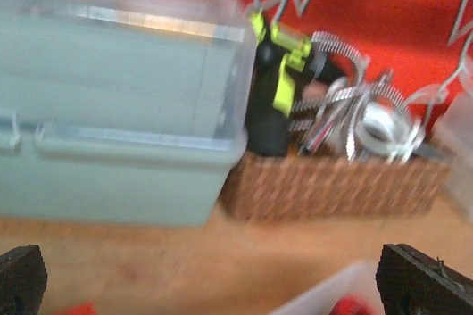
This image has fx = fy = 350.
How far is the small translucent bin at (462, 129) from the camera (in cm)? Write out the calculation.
True size ≈ 15.9 cm
Edges: (460, 95), (460, 208)
Apparent size = 208 − 95 = 113 px
Distance from the camera = focal length × true size ÷ apparent size = 350 × 15.9 ÷ 113 = 49.2 cm
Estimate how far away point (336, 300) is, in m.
0.260
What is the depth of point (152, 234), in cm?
34.8
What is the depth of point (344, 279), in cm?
25.7
